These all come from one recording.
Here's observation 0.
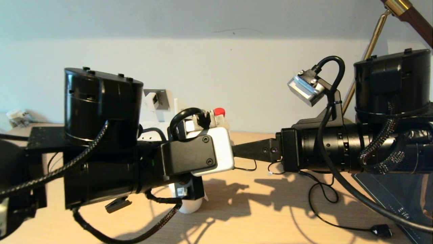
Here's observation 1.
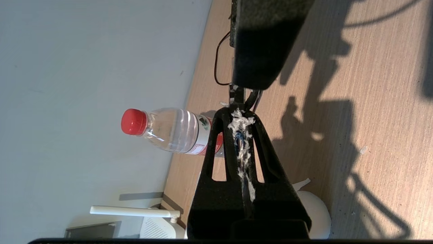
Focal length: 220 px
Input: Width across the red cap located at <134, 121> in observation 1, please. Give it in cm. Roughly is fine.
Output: 3 cm.
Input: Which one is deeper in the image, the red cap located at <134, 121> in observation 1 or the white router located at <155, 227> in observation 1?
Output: The white router.
